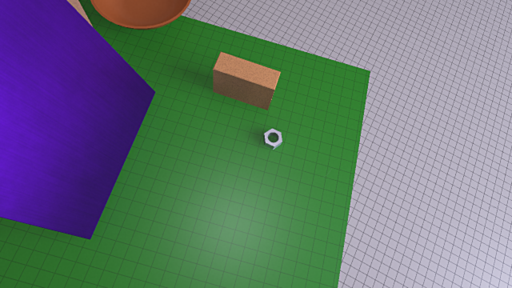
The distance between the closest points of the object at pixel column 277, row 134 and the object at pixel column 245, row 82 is 0.027 meters.
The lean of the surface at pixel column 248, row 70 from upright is 90 degrees.
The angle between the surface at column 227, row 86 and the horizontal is 90 degrees.
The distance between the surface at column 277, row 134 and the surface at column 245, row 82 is 0.070 meters.
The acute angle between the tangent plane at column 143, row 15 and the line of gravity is 90 degrees.
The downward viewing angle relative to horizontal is 68 degrees.
